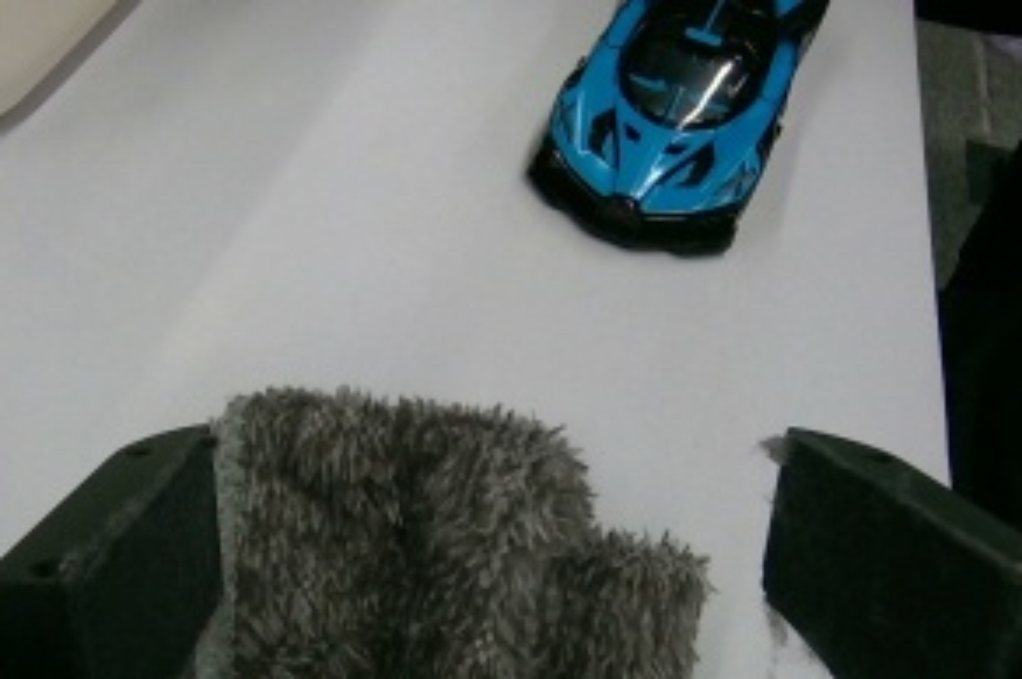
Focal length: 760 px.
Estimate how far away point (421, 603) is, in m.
0.129
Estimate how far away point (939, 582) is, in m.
0.073
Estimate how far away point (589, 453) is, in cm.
19.5
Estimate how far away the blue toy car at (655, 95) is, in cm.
23.6
